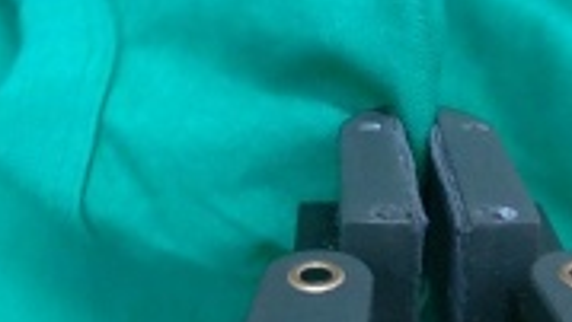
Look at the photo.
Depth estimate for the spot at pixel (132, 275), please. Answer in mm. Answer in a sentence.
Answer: Along the camera's viewing axis, the spot at pixel (132, 275) is 142 mm out.
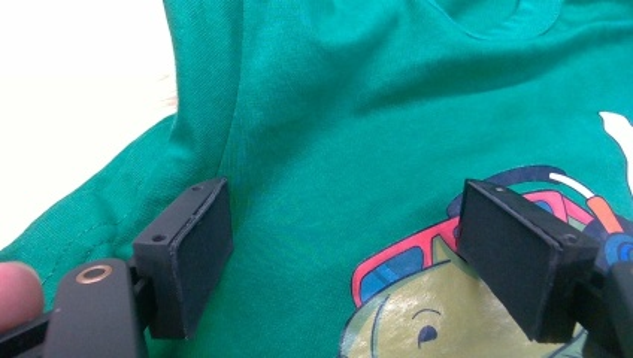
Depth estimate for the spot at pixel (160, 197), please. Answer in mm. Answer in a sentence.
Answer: Along the camera's viewing axis, the spot at pixel (160, 197) is 96 mm out.
